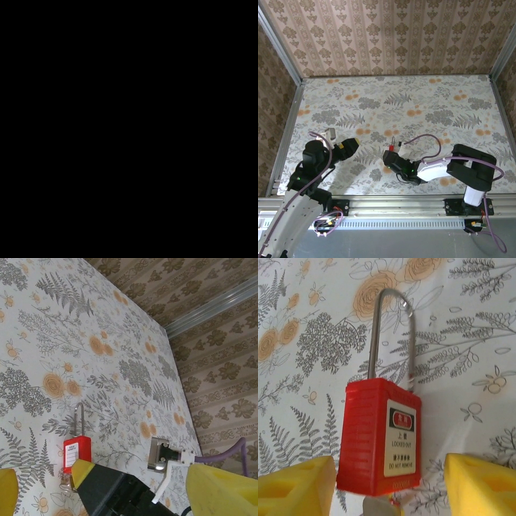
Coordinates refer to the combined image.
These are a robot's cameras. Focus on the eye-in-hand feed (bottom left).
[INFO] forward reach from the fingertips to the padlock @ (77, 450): 167 millimeters
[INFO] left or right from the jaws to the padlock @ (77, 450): left
